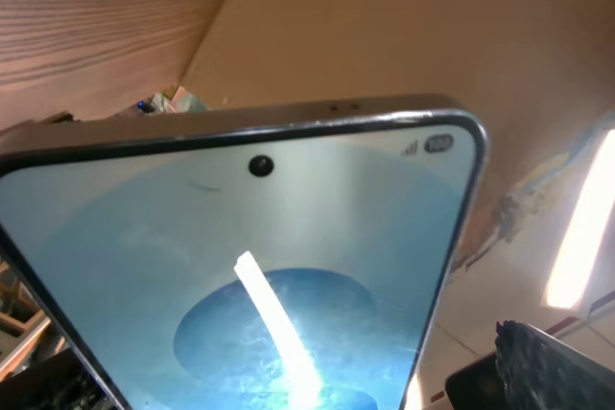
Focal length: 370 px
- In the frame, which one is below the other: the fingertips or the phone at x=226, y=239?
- The fingertips.
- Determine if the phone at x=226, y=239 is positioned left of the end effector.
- Yes.
